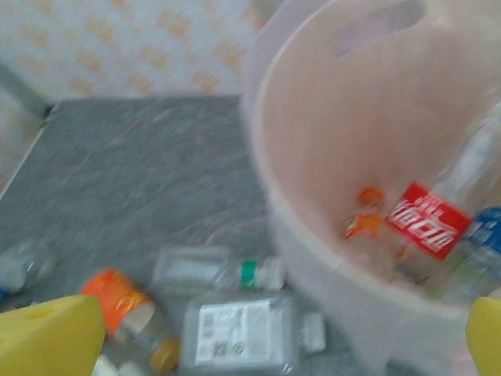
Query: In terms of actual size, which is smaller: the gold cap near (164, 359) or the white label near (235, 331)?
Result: gold cap
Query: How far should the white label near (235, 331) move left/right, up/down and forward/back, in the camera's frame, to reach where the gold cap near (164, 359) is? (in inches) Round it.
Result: left 3, down 2, forward 0
